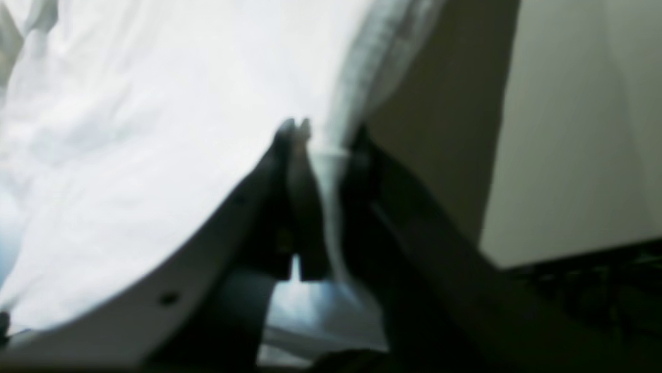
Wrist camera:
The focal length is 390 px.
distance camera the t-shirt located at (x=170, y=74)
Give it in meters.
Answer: Estimated at 0.250 m.
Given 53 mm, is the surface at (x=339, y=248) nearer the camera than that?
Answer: nope
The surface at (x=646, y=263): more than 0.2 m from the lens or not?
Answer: nope
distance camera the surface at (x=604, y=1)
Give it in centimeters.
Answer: About 12.4 cm.
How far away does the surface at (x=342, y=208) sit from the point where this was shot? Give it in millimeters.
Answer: I'd say 97 mm.
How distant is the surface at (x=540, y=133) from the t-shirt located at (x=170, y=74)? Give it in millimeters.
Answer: I get 220 mm.
